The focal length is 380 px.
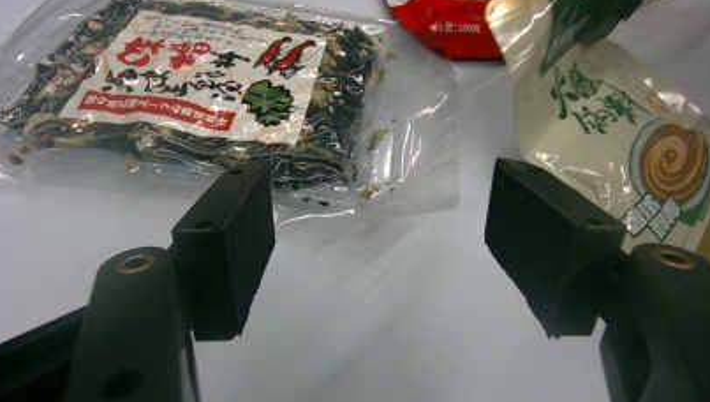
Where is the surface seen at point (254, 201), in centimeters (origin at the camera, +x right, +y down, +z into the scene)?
(-2.4, 0.0, 9.1)

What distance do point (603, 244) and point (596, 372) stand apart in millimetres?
112

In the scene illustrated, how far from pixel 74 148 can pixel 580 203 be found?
20.5cm

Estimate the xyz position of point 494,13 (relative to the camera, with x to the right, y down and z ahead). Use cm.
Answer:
(7.1, -9.6, 19.6)

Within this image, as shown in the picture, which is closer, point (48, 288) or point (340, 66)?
point (48, 288)

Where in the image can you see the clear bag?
(203, 90)

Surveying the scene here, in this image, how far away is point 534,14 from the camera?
7.50 inches

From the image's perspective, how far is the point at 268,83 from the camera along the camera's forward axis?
0.690ft

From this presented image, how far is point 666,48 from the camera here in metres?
0.305

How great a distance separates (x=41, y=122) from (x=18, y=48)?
66 millimetres

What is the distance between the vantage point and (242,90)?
20.5 centimetres

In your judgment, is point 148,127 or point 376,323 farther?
point 148,127

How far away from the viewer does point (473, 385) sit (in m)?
0.146

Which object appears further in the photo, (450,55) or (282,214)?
(450,55)

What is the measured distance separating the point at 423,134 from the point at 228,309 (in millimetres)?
153

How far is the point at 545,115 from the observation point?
21.3 cm

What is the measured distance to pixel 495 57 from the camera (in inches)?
10.69

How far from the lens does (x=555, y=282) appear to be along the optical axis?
0.079 metres
